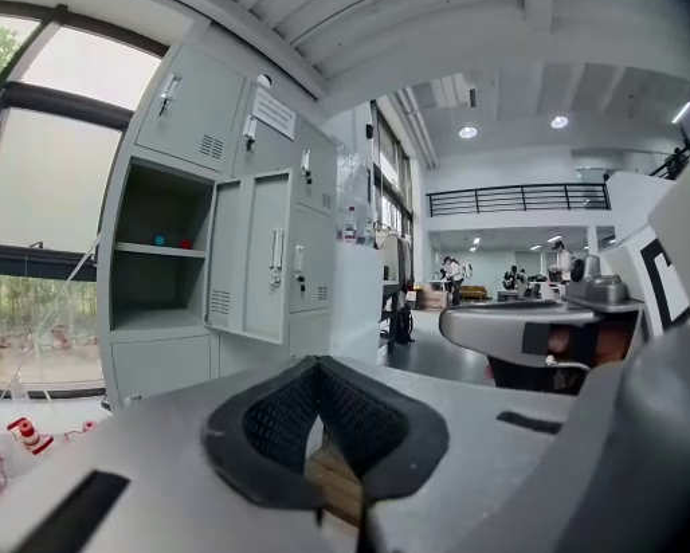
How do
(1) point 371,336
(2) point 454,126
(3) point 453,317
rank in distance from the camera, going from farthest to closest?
1. (2) point 454,126
2. (1) point 371,336
3. (3) point 453,317

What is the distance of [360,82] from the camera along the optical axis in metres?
1.26

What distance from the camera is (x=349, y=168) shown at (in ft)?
3.82

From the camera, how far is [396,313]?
7.374ft

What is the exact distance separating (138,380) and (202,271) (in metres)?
0.36

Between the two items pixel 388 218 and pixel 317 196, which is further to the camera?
pixel 388 218

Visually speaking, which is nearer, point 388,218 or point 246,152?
point 246,152

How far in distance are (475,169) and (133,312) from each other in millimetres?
8311

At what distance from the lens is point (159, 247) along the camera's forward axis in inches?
14.44

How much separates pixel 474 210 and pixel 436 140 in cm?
258.8

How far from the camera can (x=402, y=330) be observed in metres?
2.62

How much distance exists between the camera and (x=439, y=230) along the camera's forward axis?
6.40 meters

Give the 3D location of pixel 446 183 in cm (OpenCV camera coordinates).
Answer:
(355.6, -310.7, 631.5)

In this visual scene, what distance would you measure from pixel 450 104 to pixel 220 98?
6.23 meters

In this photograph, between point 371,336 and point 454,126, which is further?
point 454,126

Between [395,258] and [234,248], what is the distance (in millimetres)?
2262

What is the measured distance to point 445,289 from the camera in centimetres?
518.2

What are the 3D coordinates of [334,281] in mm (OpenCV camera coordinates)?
(-51, 25, 1045)

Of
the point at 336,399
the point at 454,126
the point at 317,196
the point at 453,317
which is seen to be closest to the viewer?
the point at 336,399

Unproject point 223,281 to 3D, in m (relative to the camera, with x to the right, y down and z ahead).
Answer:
(-0.318, 0.017, 0.474)

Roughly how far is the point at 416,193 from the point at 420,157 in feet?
4.63

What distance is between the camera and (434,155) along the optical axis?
19.442ft

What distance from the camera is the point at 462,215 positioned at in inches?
242.00
